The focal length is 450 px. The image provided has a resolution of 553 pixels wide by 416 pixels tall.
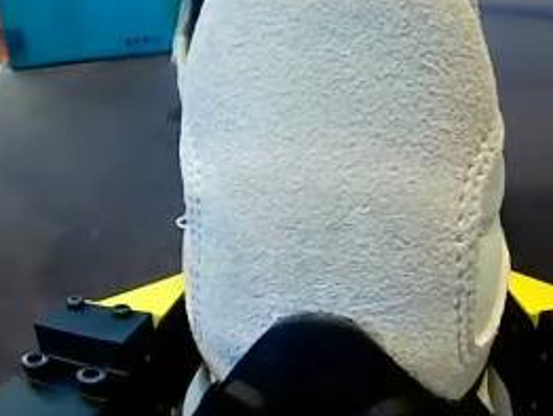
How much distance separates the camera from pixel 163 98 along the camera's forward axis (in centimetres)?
37.0

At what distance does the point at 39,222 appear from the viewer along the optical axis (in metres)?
0.230

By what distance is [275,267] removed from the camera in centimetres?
8.4

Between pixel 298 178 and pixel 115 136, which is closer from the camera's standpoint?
pixel 298 178

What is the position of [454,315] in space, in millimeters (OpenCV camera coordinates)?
(32, 22, 78)

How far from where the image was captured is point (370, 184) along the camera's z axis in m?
0.079

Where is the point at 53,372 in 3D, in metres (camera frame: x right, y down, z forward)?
(-0.045, 0.035, 0.079)

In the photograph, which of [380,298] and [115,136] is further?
[115,136]

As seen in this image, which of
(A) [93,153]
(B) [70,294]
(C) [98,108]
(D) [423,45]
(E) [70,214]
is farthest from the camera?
(C) [98,108]

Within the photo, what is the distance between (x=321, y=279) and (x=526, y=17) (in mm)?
550

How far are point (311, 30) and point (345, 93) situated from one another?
0.013 m

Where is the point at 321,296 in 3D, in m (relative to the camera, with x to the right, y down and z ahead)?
(0.008, 0.017, 0.081)

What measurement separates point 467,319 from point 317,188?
0.127 feet

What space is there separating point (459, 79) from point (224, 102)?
0.148ft

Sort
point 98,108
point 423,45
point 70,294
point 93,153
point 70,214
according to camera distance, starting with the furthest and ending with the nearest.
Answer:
point 98,108, point 93,153, point 70,214, point 70,294, point 423,45

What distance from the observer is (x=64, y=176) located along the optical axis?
0.273m

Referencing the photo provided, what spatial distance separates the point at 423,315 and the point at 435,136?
34 millimetres

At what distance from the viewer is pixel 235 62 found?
82mm

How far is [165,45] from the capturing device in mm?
493

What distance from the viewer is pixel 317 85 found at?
7.8 cm

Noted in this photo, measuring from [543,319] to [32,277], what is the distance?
8.04 inches

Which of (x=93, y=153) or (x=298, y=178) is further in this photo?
(x=93, y=153)

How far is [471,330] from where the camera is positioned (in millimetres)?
80
